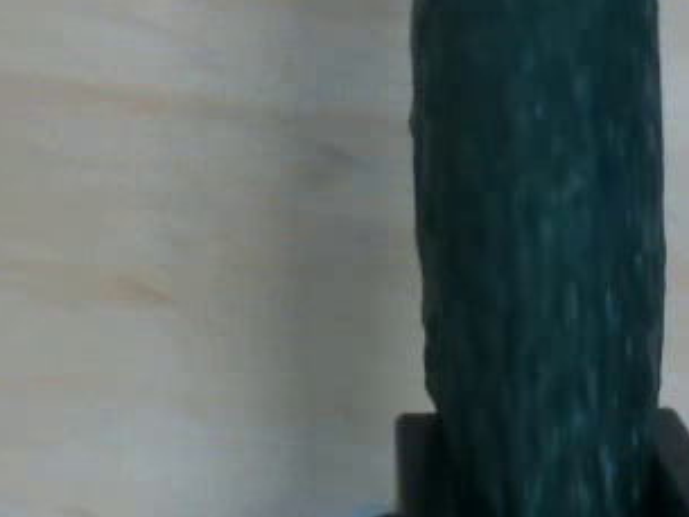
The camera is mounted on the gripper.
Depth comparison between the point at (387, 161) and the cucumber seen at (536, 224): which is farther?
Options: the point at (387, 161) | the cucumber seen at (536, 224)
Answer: the point at (387, 161)
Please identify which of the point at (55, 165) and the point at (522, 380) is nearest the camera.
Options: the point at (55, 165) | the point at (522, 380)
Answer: the point at (522, 380)
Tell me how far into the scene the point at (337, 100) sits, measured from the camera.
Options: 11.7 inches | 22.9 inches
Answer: 11.7 inches
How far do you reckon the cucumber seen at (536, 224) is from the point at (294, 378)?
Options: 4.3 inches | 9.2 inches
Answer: 4.3 inches
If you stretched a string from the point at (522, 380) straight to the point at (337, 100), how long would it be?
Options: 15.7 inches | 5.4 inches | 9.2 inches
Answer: 5.4 inches
